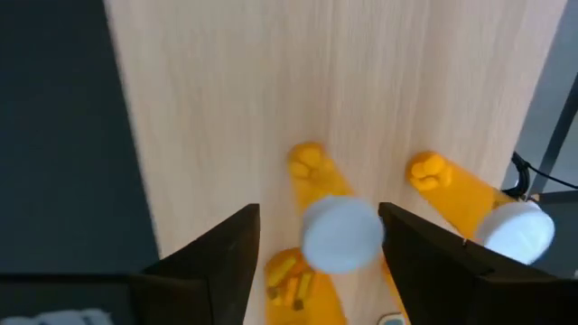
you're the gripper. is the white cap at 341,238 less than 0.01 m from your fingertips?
No.
